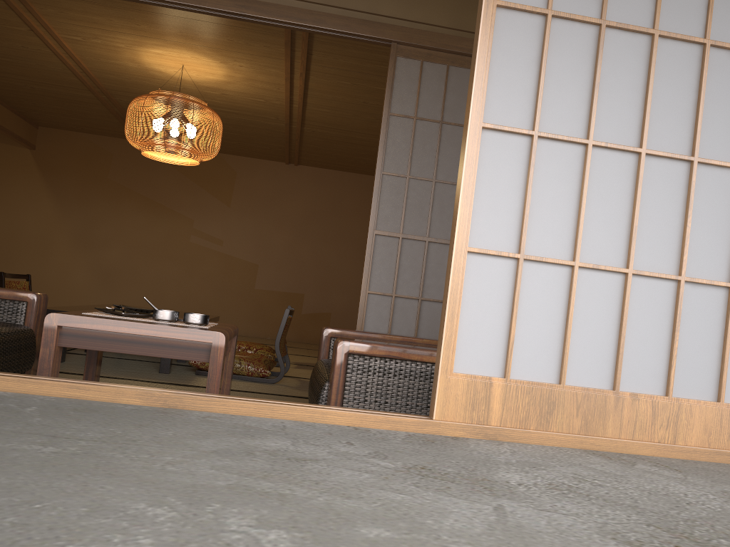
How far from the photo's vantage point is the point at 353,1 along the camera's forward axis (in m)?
3.14

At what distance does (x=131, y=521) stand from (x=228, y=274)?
831 centimetres

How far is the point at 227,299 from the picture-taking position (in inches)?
347

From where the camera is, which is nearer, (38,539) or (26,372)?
(38,539)

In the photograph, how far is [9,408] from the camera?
3.75ft

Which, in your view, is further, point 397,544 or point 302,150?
point 302,150

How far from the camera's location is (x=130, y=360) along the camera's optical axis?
4.84 metres

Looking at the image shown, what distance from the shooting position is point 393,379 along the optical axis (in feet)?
6.24

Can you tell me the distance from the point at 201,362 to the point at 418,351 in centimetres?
287

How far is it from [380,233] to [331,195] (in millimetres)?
6041

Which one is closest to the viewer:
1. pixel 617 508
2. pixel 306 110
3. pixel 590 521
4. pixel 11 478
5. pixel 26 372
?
pixel 11 478

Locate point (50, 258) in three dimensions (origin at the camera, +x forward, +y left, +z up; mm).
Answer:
(8532, 4249, 378)

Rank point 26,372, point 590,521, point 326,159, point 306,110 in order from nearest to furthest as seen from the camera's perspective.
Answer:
point 590,521 < point 26,372 < point 306,110 < point 326,159

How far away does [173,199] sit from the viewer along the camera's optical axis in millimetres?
8740

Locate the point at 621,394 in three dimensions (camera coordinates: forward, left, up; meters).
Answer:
(1.47, -0.60, -0.25)

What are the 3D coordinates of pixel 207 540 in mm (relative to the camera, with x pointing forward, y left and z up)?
(659, 165, -266)

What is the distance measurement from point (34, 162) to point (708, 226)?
8215 mm

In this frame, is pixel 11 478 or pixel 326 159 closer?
pixel 11 478

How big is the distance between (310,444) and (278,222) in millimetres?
7926

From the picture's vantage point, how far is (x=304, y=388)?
14.7ft

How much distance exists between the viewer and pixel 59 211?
856 cm

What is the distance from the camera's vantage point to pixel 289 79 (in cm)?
541

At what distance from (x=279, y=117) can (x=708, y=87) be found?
427 cm
